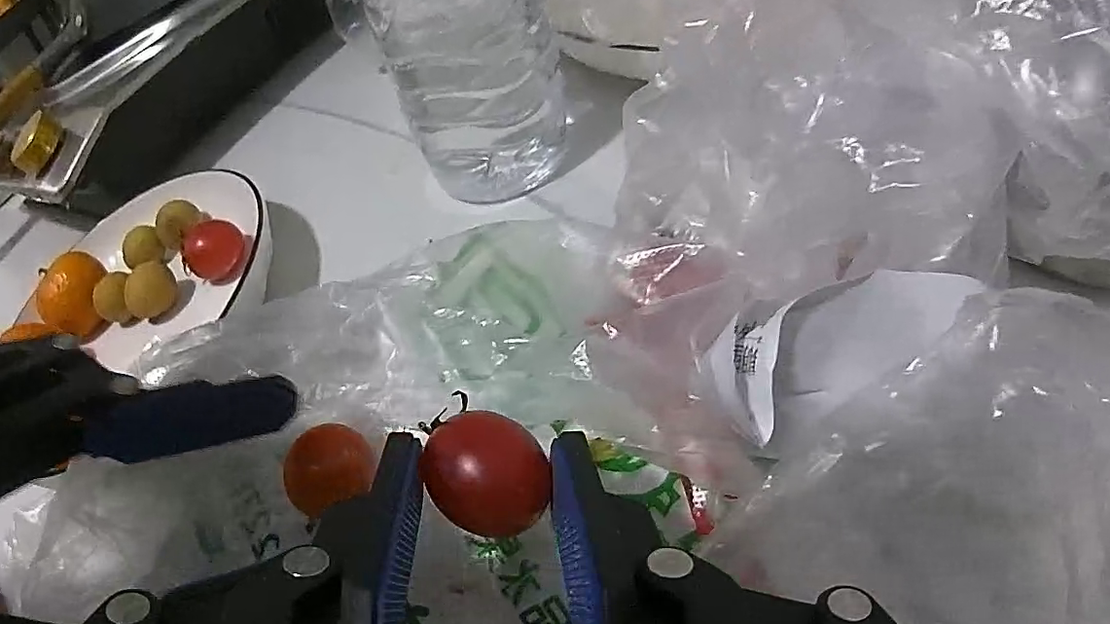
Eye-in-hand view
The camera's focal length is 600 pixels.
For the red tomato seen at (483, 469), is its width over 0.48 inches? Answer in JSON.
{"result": true}
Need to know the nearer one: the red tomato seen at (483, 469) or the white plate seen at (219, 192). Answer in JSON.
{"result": "red tomato"}
